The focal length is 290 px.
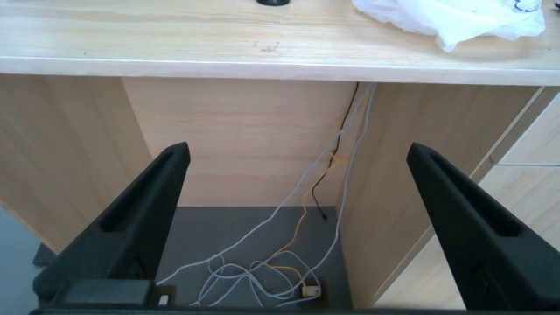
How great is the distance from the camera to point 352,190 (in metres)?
1.06

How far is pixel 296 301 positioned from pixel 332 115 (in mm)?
684

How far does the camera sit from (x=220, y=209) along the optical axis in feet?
4.16

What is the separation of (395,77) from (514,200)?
1.230 feet

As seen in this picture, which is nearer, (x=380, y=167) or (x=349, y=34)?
(x=349, y=34)

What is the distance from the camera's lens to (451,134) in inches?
20.41

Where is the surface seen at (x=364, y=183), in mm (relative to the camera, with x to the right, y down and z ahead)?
(279, 66, 941)

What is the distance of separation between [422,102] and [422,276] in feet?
1.42

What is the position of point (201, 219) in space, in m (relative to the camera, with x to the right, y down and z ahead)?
(-0.331, 0.240, 1.238)

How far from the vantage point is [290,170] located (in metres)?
1.13

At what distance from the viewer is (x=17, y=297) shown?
39.28 inches

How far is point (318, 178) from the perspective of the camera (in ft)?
3.83

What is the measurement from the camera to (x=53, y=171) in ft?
1.97

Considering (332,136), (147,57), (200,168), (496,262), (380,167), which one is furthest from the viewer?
(200,168)

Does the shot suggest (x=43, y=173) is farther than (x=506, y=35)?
Yes

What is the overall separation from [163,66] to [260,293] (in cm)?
96.6

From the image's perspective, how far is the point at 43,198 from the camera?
582 mm
